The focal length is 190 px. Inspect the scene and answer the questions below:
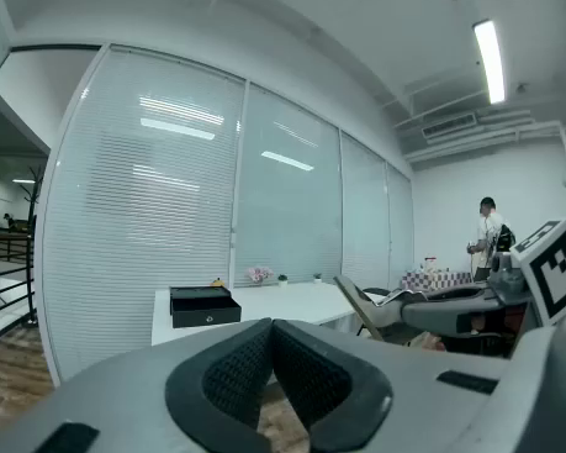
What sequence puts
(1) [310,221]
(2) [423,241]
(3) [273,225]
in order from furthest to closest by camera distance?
(2) [423,241]
(1) [310,221]
(3) [273,225]

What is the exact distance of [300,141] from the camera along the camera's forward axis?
151.9 cm

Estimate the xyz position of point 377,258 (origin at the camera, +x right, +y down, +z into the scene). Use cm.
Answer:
(112.2, 37.1, 207.5)

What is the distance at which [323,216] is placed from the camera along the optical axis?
5.188 ft

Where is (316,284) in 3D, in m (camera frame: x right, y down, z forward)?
(0.250, 0.428, 1.339)

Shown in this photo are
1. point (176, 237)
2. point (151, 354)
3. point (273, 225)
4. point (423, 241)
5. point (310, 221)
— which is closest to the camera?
point (151, 354)

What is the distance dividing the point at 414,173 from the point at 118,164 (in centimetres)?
424.3

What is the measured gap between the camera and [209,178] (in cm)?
105.7

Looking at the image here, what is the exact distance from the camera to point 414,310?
0.17 metres

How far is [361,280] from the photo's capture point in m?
1.85

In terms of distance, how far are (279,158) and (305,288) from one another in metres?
0.96

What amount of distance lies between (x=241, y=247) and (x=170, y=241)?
16.58 inches

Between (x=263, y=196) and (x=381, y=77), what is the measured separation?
8.667 feet

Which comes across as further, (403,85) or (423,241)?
(423,241)

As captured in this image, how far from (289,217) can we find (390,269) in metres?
1.76

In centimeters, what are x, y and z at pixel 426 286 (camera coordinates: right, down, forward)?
(183.6, 75.1, 202.5)

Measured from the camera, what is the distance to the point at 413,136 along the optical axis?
3.04 m

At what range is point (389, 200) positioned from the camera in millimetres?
2395

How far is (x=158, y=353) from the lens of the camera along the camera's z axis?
0.06 m

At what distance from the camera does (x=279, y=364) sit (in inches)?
3.62

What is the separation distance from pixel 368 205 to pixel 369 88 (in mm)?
2070
